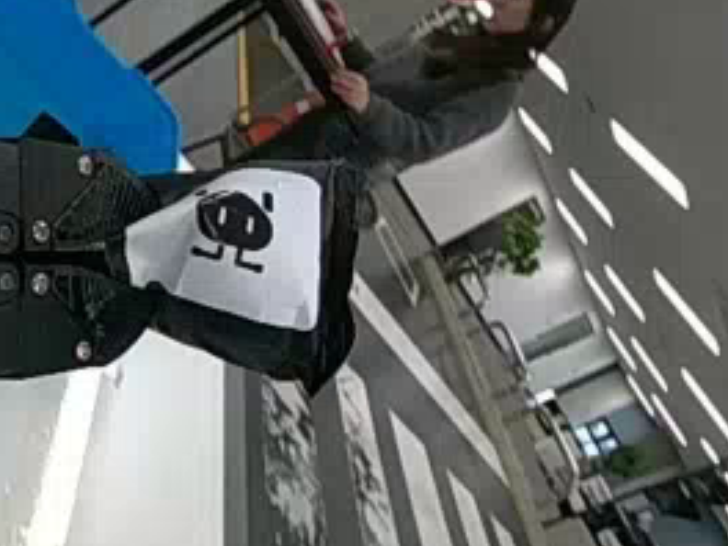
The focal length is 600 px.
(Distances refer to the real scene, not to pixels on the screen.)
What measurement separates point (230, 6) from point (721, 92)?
3349 mm

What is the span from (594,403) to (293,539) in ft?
18.861

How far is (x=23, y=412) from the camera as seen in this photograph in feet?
1.248

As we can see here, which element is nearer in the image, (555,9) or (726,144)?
(555,9)

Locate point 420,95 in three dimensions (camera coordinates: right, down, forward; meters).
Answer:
(0.140, -0.447, 1.494)

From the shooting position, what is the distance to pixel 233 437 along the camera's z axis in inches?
81.72

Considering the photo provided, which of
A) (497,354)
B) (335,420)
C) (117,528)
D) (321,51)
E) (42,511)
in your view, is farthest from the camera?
(497,354)

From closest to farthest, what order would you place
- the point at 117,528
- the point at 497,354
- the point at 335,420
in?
the point at 117,528 < the point at 335,420 < the point at 497,354

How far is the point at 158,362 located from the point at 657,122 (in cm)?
467.3

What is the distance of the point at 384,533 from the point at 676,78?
3.322 metres

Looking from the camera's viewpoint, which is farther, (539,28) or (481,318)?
(481,318)

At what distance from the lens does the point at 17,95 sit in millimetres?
542

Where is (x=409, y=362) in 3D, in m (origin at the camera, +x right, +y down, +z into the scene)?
(0.358, 0.715, 4.846)

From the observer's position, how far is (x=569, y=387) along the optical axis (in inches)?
280.53

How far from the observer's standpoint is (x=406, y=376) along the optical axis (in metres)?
4.582

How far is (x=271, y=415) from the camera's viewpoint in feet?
7.897

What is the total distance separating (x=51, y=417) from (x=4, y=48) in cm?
37.2

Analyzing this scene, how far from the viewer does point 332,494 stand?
2.559m

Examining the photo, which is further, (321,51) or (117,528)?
(321,51)

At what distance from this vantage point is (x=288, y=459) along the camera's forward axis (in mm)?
2359

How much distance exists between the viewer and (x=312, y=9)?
1.409m

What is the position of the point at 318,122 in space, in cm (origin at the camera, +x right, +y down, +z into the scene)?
(-11.8, -38.6, 151.9)

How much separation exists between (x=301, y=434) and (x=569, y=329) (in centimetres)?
530.3
